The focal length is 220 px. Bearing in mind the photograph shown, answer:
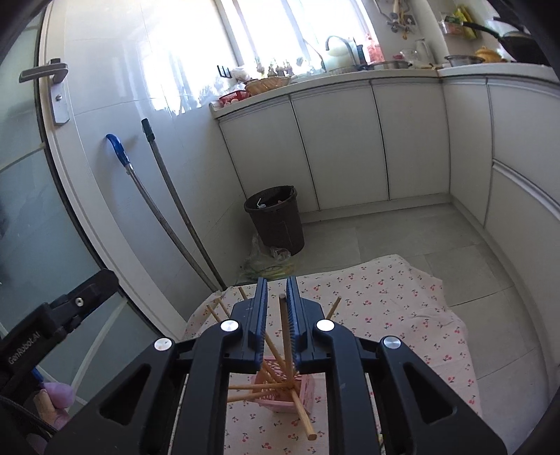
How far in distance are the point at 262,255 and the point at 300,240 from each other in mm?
212

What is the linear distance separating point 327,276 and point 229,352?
47.6cm

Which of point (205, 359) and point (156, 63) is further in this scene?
point (156, 63)

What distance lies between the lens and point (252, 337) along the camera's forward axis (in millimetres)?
76

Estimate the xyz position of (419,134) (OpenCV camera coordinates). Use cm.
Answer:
(72.9, -49.2, 83.6)

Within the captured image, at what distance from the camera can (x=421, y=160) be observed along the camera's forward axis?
90.6 cm

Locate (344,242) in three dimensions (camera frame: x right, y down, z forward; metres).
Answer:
(0.342, 0.057, 1.052)

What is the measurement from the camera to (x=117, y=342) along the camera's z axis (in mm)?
310

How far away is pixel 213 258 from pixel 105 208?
579 millimetres

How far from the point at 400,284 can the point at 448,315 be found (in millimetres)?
140

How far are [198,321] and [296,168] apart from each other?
86.9 cm

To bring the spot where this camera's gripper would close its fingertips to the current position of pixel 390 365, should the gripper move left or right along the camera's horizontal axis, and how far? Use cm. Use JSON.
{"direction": "right", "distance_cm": 3.7}

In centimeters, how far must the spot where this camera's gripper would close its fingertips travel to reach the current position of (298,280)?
42.4

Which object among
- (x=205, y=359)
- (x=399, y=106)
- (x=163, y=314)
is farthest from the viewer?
(x=399, y=106)

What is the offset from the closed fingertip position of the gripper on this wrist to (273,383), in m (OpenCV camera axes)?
(-0.005, 0.184, 0.129)

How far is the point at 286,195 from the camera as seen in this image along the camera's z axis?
1.117 m

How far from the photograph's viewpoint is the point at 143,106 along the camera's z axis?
553 mm

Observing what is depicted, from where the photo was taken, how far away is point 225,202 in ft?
3.428

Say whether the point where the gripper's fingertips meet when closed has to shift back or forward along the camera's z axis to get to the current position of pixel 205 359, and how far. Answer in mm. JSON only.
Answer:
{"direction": "back", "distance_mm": 69}

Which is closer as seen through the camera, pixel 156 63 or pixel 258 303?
pixel 258 303

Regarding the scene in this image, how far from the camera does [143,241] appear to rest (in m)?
0.553

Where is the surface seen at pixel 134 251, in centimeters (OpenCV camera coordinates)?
(-40.4, 5.8, 51.6)

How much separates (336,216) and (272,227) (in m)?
0.439

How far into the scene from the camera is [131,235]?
0.512 m

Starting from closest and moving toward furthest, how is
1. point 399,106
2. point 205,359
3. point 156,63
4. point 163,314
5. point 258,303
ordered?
point 205,359 < point 258,303 < point 163,314 < point 156,63 < point 399,106

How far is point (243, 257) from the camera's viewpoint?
1.121 meters

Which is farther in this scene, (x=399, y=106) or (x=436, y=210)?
(x=436, y=210)
